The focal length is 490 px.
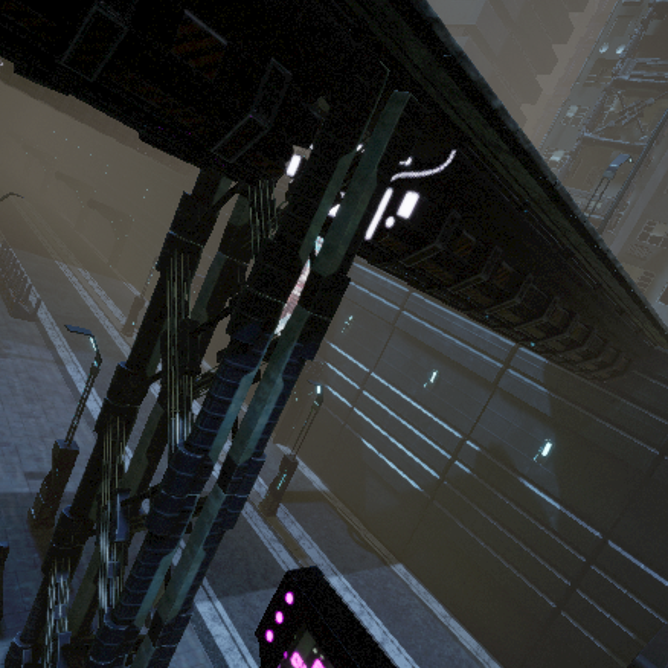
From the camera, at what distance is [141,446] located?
9.35m

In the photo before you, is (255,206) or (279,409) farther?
(279,409)

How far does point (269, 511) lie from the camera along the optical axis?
18.2 m

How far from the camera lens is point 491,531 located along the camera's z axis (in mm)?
16604

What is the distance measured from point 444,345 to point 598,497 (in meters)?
8.30

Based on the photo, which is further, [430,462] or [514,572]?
[430,462]

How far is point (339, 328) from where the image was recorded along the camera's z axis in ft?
82.6

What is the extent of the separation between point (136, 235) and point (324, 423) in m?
30.0

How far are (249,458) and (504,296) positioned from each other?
17.7ft

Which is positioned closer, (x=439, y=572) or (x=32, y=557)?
(x=32, y=557)

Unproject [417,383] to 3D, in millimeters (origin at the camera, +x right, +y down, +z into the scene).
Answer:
(3673, 2228, 20881)

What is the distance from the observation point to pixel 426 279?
8419mm

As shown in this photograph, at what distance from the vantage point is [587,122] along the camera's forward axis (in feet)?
99.7

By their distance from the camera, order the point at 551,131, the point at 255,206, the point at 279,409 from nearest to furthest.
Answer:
1. the point at 255,206
2. the point at 279,409
3. the point at 551,131

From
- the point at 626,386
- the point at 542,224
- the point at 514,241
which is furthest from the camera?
the point at 626,386

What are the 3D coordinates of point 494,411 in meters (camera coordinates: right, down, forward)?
(6.20, 2.99, 17.97)

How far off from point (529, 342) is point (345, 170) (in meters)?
7.05

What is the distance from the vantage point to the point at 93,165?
58649mm

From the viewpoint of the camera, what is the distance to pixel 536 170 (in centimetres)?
667

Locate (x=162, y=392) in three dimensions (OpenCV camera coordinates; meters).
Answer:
(-3.10, 1.13, 9.21)

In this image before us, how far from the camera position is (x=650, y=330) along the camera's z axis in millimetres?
13486

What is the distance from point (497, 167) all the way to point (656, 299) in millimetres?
25883

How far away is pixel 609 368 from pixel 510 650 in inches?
407
